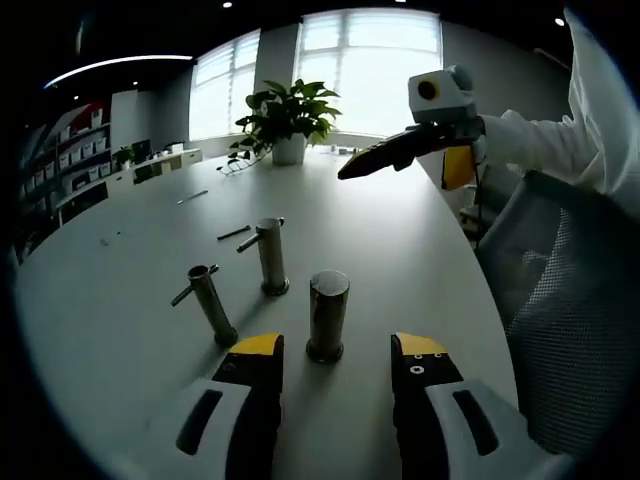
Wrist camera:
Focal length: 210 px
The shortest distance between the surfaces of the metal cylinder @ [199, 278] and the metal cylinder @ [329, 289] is 5 centimeters.
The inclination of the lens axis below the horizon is 29 degrees.
